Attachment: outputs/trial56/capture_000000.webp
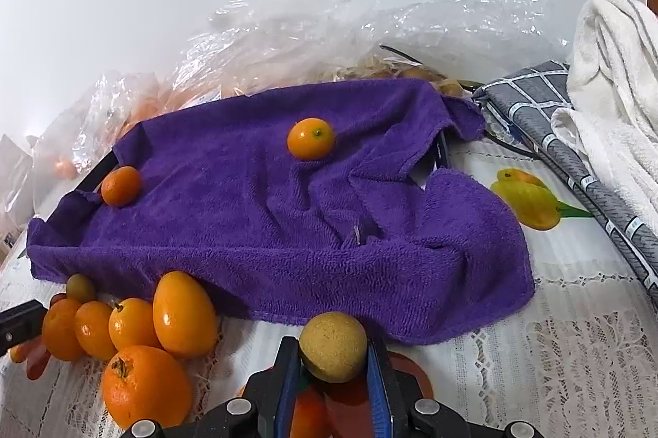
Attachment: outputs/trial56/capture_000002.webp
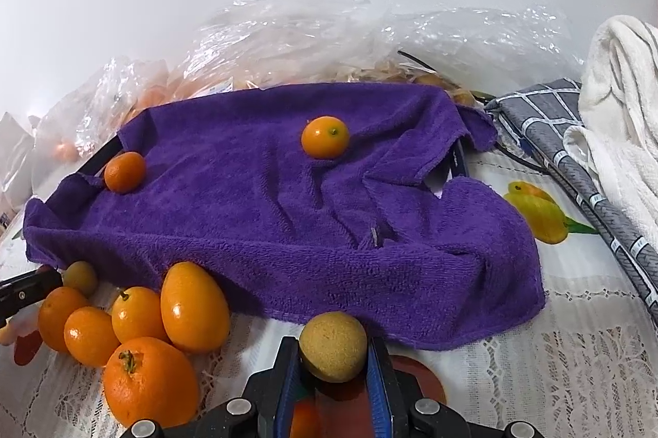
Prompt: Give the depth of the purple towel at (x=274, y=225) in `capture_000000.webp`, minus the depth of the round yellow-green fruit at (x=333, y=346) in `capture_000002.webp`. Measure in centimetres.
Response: 6.9 cm

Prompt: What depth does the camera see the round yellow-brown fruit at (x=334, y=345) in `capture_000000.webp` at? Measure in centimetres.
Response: 10.9 cm

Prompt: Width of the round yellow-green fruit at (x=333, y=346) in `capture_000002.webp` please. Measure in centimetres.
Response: 2.5 cm

